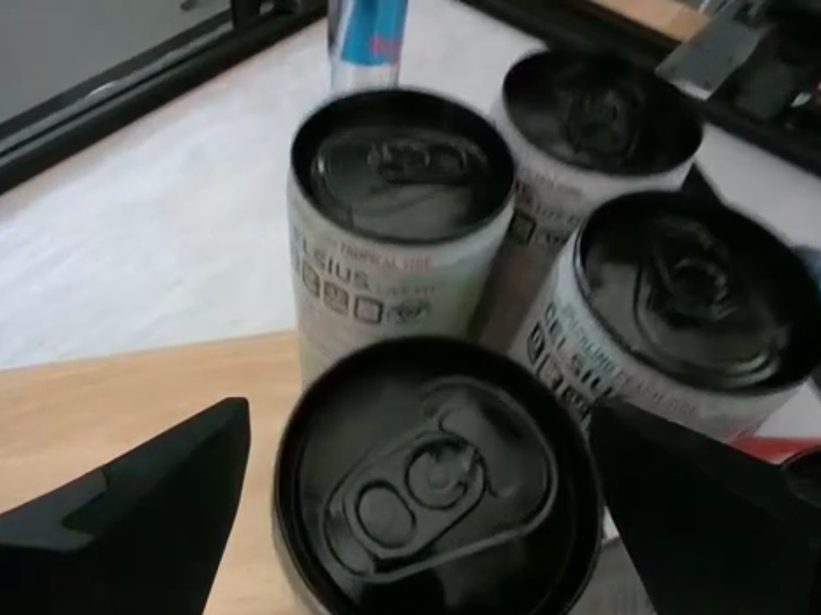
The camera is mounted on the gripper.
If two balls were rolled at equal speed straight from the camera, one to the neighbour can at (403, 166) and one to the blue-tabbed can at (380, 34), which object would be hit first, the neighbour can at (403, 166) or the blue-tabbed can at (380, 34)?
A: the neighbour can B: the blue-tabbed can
A
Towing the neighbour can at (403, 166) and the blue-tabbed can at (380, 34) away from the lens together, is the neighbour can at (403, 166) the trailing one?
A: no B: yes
B
